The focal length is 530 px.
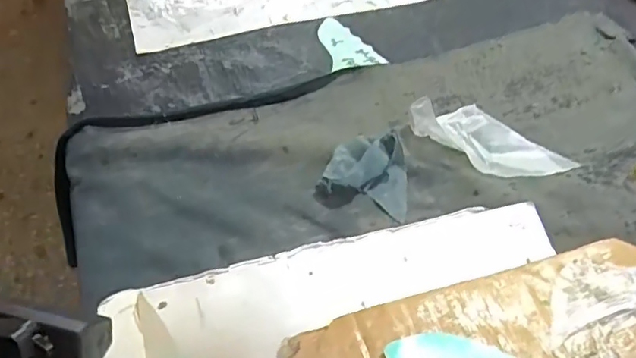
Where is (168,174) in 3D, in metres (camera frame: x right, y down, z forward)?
(-0.112, -0.003, 0.398)

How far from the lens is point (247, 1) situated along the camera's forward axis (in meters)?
0.53

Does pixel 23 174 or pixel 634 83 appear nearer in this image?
pixel 634 83

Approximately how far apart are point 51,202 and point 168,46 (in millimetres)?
964

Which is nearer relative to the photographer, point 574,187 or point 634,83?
point 574,187

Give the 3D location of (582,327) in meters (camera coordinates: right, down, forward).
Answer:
(0.155, 0.087, 0.312)

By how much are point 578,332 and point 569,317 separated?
1.0 centimetres

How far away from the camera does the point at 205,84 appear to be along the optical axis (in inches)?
18.24

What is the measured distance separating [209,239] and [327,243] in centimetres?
8.0

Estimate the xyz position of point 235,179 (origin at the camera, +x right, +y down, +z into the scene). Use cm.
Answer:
(-6.2, 0.0, 39.8)

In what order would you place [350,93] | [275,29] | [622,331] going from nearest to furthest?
[622,331], [350,93], [275,29]

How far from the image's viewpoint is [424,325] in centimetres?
31.5

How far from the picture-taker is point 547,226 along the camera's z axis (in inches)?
14.78

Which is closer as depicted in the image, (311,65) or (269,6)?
(311,65)

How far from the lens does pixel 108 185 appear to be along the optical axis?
15.49 inches

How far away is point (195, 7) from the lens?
1.726 ft

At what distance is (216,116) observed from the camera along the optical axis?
43.2 centimetres

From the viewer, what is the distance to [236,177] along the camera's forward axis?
0.40 m

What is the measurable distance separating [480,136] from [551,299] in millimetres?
145

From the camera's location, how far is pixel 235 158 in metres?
0.41

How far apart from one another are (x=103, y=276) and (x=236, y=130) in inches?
5.80

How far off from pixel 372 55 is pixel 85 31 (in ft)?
0.92

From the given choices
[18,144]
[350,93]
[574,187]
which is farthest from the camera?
[18,144]
